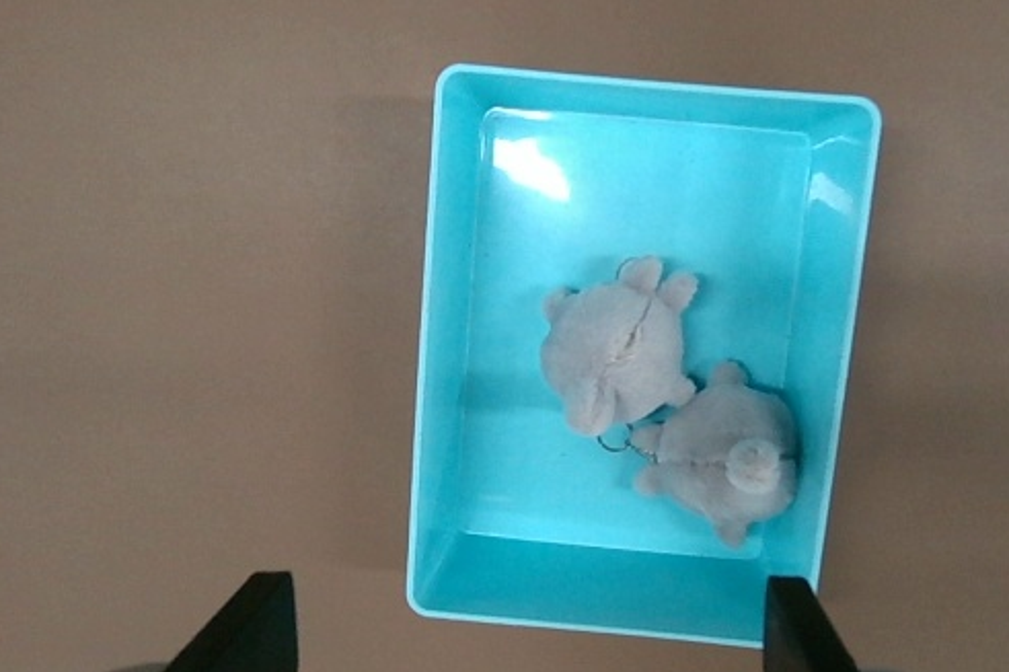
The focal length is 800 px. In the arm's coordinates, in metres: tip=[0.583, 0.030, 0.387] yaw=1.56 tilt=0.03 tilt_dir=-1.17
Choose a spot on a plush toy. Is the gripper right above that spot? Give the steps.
Plush toy: pixel (611, 352)
Where the gripper would land: (580, 367)
Error right in the picture ≈ 0.019 m
Error up in the picture ≈ 0.008 m
Picture right, in the arm's axes = (cos(yaw), sin(yaw)) = (cos(1.56), sin(1.56)) = (0.011, 1.000)
Picture up, in the arm's axes = (-sin(yaw), cos(yaw)) = (-1.000, 0.011)
Move = error right × picture right + error up × picture up = 0.019 × (0.011, 1.000) + 0.008 × (-1.000, 0.011) = (-0.008, 0.019) m
Target = tip + move = (0.583, 0.030) + (-0.008, 0.019) = (0.575, 0.049) m
Distance to move = √((-0.008)² + 0.019²) = 0.021 m
Lined up (within 0.02 m)? 0.021 ≥ 0.02, so no
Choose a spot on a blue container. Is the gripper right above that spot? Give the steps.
Blue container: pixel (566, 177)
Where the gripper would land: (580, 367)
Error right in the picture ≈ -0.009 m
Error up in the picture ≈ 0.120 m
Picture right, in the arm's axes = (cos(yaw), sin(yaw)) = (cos(1.56), sin(1.56)) = (0.011, 1.000)
Picture up, in the arm's axes = (-sin(yaw), cos(yaw)) = (-1.000, 0.011)
Move = error right × picture right + error up × picture up = -0.009 × (0.011, 1.000) + 0.120 × (-1.000, 0.011) = (-0.120, -0.008) m
Target = tip + move = (0.583, 0.030) + (-0.120, -0.008) = (0.463, 0.022) m
Distance to move = √((-0.120)² + (-0.008)²) = 0.120 m
Lined up (within 0.02 m)? 0.120 ≥ 0.02, so no
